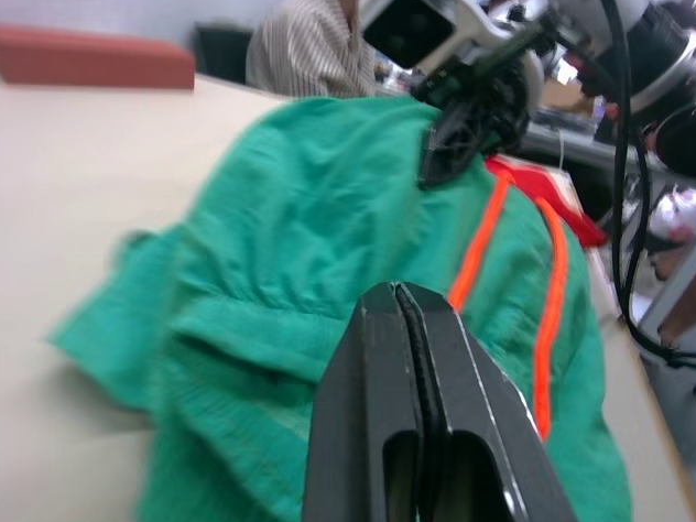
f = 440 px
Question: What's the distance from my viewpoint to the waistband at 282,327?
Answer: 13.0 centimeters

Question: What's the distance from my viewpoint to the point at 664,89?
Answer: 28.5 centimeters

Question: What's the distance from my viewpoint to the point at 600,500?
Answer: 15.5 centimeters

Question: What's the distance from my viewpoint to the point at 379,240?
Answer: 17.4 centimeters

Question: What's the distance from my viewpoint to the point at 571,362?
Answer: 18.6 centimeters

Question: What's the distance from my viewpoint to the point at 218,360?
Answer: 12.6 centimeters

